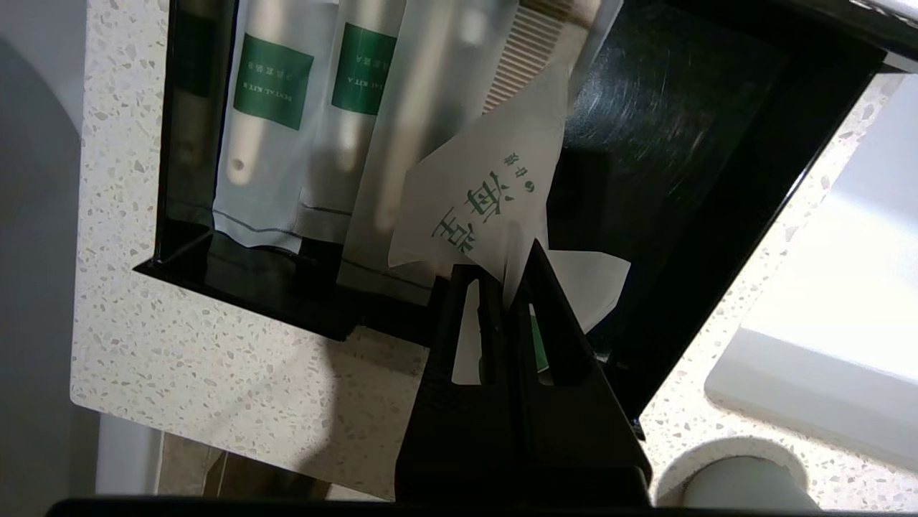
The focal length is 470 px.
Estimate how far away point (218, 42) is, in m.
0.172
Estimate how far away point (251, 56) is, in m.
0.171
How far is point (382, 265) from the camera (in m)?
0.204
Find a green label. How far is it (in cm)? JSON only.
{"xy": [272, 80], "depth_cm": 17.5}
